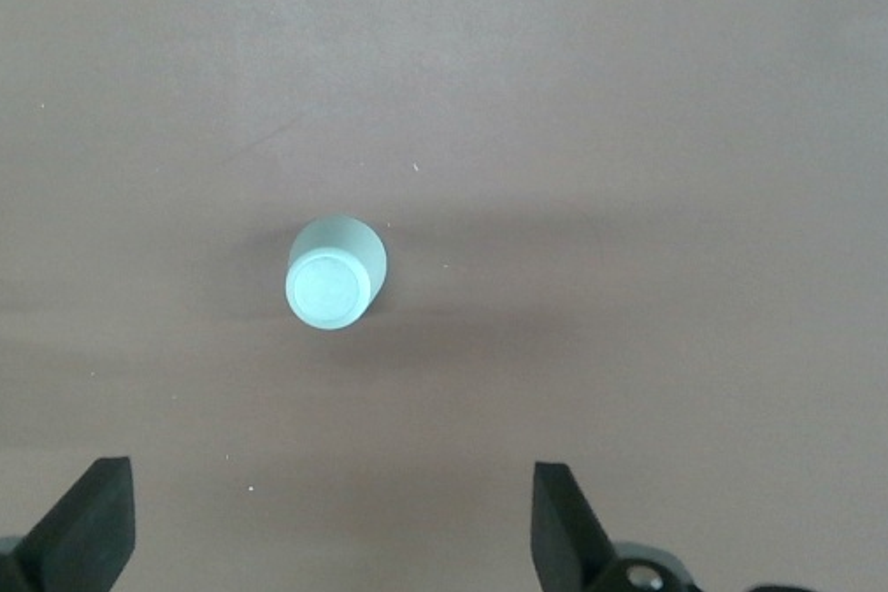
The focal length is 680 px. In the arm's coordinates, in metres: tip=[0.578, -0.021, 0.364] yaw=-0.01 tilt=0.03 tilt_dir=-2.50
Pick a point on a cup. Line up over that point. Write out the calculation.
Cup: pixel (336, 274)
Where the gripper would land: (378, 249)
Error right in the image ≈ -0.026 m
Error up in the image ≈ -0.006 m
Image right, in the arm's axes = (cos(yaw), sin(yaw)) = (cos(-0.01), sin(-0.01)) = (1.000, -0.010)
Image up, in the arm's axes = (-sin(yaw), cos(yaw)) = (0.010, 1.000)
Move = error right × image right + error up × image up = -0.026 × (1.000, -0.010) + (-0.006) × (0.010, 1.000) = (-0.026, -0.006) m
Target = tip + move = (0.578, -0.021) + (-0.026, -0.006) = (0.552, -0.027) m
Length of the move = √((-0.026)² + (-0.006)²) = 0.027 m
Lined up already (within 0.02 m)? 0.027 ≥ 0.02, so no
